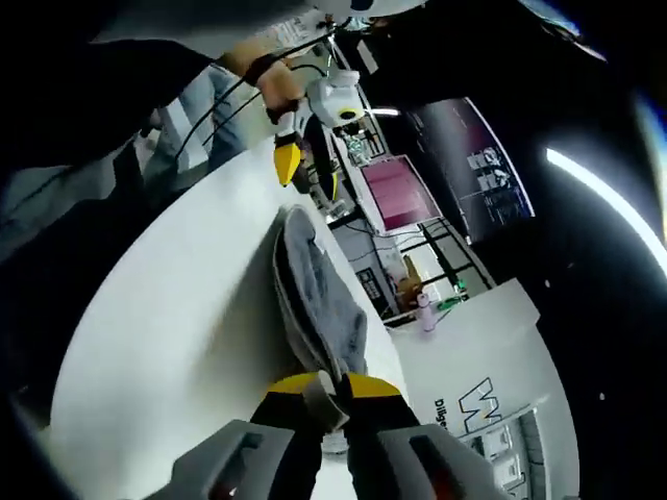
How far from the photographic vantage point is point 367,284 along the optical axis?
7.872 feet

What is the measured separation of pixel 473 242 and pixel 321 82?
690 millimetres

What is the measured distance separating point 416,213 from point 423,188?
12.4 cm

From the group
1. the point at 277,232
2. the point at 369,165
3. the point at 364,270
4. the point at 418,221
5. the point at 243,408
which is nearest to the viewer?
the point at 243,408

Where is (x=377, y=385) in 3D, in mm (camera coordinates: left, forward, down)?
(-19, 88, 53)

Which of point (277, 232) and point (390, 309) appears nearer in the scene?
point (277, 232)

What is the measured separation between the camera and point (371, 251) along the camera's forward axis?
2.306m

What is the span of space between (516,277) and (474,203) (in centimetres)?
277.3

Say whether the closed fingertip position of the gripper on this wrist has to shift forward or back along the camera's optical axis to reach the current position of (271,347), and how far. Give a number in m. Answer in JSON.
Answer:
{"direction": "forward", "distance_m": 0.077}

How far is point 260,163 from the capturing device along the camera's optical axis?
0.333 meters

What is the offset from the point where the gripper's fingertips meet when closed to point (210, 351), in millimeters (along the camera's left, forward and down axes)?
(102, 5, 6)

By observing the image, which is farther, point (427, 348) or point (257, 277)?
point (427, 348)

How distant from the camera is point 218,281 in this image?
169mm

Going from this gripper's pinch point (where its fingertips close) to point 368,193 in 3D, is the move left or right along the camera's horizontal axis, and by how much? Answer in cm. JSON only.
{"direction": "right", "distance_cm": 10.8}

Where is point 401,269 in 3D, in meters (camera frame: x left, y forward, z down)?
(-0.797, 2.580, 0.018)

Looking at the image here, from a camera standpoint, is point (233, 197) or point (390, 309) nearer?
point (233, 197)

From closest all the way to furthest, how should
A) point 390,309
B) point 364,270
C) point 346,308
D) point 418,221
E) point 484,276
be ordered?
point 346,308 → point 418,221 → point 364,270 → point 390,309 → point 484,276

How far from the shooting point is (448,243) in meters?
4.096

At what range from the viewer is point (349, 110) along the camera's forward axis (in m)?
0.248

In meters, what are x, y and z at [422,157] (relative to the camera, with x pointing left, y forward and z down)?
(-0.340, 0.737, -0.432)

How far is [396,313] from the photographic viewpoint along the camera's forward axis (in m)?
2.624

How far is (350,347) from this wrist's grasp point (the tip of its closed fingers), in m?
0.222

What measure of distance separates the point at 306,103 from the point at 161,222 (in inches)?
9.45

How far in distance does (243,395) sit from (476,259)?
430.8 cm

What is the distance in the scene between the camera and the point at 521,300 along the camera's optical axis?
2124 mm

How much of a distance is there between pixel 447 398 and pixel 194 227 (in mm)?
2814

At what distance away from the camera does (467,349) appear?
2.219 metres
